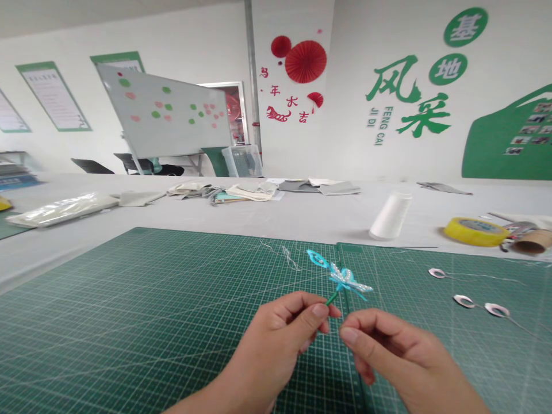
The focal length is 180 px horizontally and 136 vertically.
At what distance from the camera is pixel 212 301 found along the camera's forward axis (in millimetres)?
311

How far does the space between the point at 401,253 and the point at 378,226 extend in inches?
3.85

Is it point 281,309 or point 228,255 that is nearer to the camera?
point 281,309

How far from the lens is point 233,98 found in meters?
2.898

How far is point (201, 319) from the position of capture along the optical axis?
0.922ft

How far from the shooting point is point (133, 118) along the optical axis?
5.827ft

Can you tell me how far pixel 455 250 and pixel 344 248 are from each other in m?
0.281

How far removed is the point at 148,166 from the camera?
3.365 metres

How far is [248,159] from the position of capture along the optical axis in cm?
282.0

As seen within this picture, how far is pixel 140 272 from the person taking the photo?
1.291 feet

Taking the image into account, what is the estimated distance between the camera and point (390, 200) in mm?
427

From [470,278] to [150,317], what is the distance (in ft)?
1.949

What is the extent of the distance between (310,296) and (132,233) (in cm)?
61.7

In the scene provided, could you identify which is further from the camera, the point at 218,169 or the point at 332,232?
the point at 218,169

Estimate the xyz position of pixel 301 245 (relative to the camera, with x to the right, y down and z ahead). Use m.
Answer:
(0.066, 0.129, 0.458)

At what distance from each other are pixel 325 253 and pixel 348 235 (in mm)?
121

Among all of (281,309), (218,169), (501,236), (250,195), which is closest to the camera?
(281,309)

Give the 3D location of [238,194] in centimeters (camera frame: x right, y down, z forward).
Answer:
(-17.0, -7.9, 82.7)

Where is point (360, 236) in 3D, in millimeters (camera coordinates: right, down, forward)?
(241, 110, 497)

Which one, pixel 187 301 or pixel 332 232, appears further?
pixel 332 232

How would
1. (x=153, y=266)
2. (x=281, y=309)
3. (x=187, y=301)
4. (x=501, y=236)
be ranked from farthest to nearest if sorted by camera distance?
1. (x=501, y=236)
2. (x=153, y=266)
3. (x=187, y=301)
4. (x=281, y=309)

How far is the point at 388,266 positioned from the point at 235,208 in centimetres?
55.4

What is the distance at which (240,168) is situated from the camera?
280.9cm
